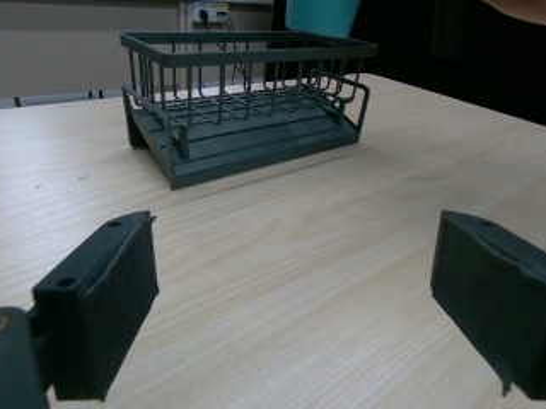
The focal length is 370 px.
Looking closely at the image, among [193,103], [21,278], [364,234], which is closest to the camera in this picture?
[21,278]

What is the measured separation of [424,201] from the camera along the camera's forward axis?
1.070 feet

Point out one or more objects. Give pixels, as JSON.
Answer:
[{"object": "basket", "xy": [244, 103]}]

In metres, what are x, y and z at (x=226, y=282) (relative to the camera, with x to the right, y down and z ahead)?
(-0.028, 0.046, 0.217)

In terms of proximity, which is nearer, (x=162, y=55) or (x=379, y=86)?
(x=162, y=55)

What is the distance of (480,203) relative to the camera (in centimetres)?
33.3

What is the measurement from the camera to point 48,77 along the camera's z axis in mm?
1460

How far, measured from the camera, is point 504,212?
0.326 m

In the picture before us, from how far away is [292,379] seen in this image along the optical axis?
0.169 metres

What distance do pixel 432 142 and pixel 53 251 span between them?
419 millimetres

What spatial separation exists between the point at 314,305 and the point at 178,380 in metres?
0.083

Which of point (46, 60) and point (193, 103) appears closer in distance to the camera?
point (193, 103)

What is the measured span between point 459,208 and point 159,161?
262 millimetres

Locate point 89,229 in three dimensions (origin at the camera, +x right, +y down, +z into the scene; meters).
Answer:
(-0.123, 0.017, 0.244)

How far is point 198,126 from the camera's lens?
1.134 feet

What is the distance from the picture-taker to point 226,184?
1.032 feet

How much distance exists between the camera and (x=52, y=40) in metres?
1.397

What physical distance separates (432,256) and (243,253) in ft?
0.434
